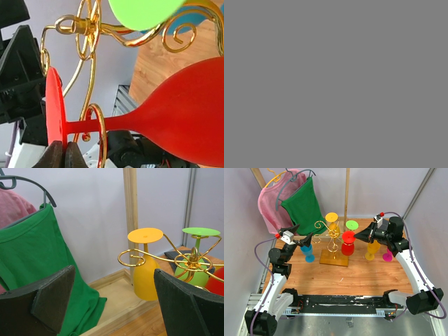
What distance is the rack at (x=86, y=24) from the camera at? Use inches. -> Approx. 9.2 inches
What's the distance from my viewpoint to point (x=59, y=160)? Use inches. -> Approx. 4.4 inches
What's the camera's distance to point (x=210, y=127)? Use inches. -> Approx. 6.1 inches
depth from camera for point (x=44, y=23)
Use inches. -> Approx. 30.9 inches
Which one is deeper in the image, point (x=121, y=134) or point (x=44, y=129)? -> Point (x=121, y=134)
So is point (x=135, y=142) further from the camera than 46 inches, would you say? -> No
